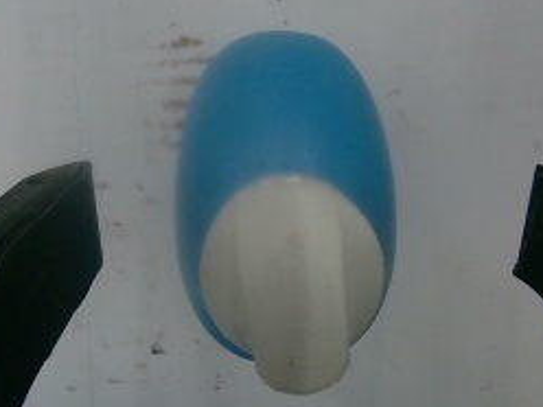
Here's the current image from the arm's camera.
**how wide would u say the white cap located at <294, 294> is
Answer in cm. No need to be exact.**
3

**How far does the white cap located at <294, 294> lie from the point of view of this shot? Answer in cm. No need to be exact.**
8

